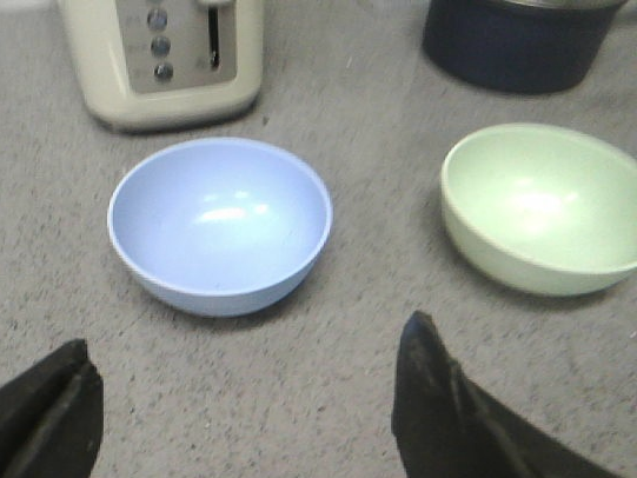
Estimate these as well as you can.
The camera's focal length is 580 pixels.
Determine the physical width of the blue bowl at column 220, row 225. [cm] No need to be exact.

My estimate is 13 cm.

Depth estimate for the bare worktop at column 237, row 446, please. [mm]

The camera is 303 mm from the bare worktop at column 237, row 446.

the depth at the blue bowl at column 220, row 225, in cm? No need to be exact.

It's roughly 39 cm from the lens.

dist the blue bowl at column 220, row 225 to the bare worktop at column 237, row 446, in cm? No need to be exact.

Estimated: 15 cm.

